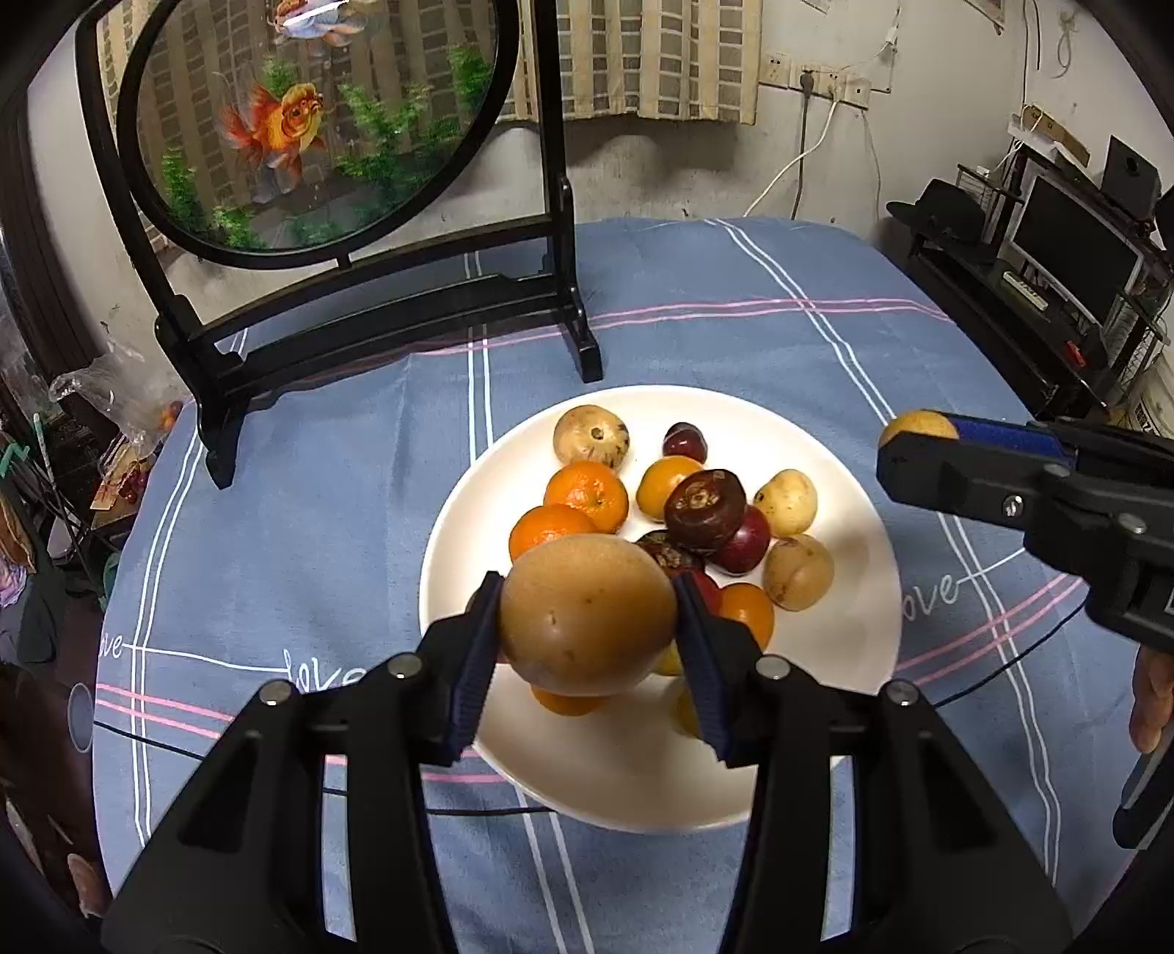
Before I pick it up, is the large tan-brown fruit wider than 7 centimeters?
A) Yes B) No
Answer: B) No
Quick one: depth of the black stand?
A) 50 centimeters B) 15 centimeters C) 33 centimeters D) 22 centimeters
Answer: C) 33 centimeters
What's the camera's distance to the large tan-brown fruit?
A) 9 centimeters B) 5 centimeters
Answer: A) 9 centimeters
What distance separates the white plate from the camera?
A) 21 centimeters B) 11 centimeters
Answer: A) 21 centimeters
